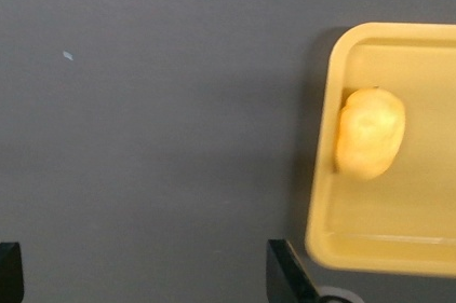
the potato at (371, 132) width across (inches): 2.4
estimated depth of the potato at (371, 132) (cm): 38.8
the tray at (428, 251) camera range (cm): 45.4
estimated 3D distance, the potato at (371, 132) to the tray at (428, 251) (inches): 7.0
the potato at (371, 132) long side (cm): 8.7
